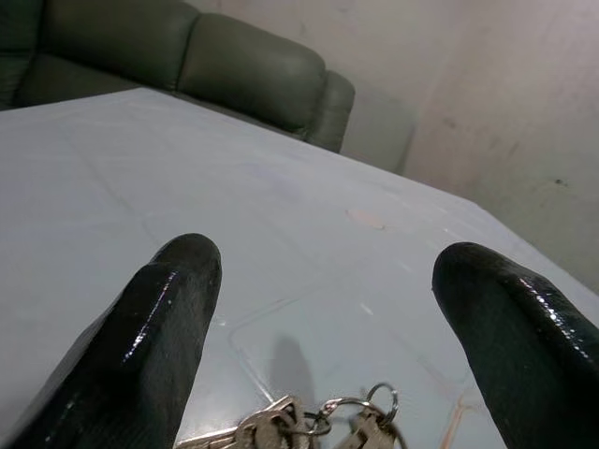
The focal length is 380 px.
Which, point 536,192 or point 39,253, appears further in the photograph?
point 536,192

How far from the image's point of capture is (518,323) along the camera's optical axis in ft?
0.230

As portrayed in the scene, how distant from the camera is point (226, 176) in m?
0.433

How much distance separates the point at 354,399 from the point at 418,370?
63mm

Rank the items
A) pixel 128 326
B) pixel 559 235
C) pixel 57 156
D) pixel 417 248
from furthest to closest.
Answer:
pixel 559 235, pixel 417 248, pixel 57 156, pixel 128 326

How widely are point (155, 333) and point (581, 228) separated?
1.040m

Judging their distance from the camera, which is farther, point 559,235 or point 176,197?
point 559,235

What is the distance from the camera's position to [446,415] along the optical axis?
198mm

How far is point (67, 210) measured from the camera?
0.816 ft

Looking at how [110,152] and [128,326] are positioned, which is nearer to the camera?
[128,326]

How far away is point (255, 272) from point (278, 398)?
0.349 feet

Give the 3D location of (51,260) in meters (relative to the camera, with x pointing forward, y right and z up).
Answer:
(0.200, -0.130, -0.018)

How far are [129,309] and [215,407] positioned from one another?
0.343ft

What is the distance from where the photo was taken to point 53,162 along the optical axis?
307 mm

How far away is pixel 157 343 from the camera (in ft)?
0.205

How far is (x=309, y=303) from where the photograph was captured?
0.252 m

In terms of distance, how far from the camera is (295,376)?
18.5cm

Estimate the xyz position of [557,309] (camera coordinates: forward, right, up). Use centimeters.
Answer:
(6.8, 4.5, -1.5)

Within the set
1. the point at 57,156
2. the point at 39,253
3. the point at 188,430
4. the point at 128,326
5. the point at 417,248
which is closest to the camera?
the point at 128,326

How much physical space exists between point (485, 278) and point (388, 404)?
0.131 m

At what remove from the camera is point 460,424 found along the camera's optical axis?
0.196m

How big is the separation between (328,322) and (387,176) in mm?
597

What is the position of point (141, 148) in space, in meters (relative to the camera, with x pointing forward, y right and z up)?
(0.417, -0.174, 0.085)
